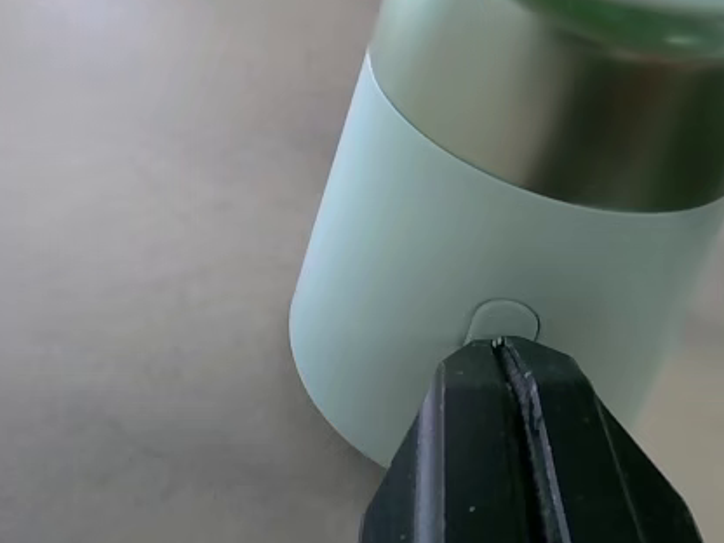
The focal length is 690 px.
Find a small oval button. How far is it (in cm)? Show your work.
Location: (502, 319)
Endpoints: (470, 321), (538, 317)
Size in pixels = sqrt((538 - 470)**2 + (321 - 317)**2) = 68 px
Real size ~ 1.0 cm
Distance from the camera = focal length * real size / size in pixels = 690 * 1.0 / 68 = 10.1 cm
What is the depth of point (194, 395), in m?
0.134
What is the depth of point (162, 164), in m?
0.183
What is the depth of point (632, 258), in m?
0.099
